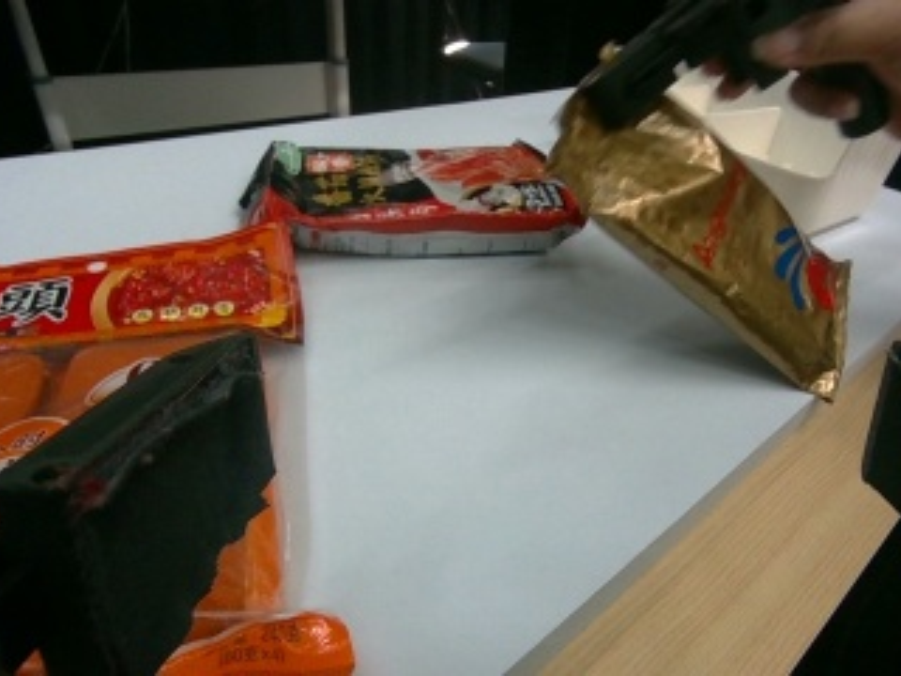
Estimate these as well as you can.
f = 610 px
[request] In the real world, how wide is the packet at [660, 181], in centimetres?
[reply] About 6.5 centimetres
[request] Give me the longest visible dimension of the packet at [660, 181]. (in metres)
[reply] About 0.178 metres
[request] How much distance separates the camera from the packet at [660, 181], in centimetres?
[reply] About 26.5 centimetres
